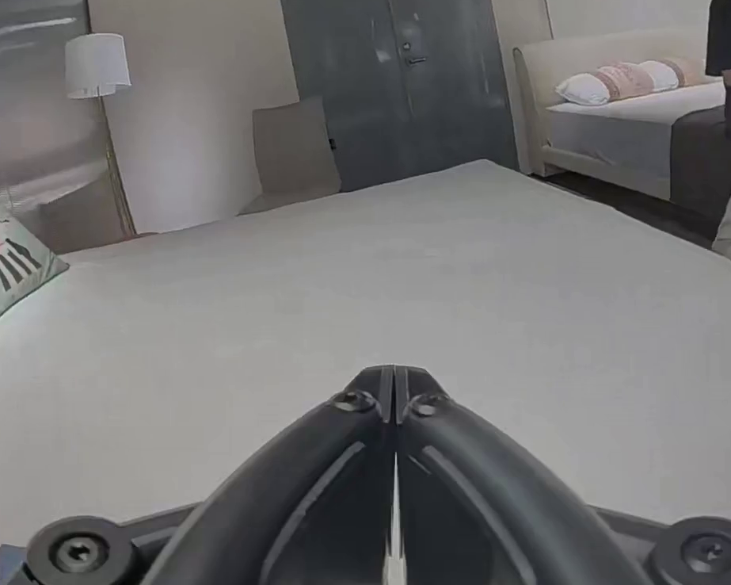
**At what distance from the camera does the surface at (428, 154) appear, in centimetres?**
297.1 cm

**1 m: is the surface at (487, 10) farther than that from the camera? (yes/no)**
Yes

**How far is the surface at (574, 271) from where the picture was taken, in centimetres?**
61.8 cm

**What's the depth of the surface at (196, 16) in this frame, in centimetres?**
242.7 cm

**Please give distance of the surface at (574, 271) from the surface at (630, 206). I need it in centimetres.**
169.0 cm

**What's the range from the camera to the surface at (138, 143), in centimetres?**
270.0 cm

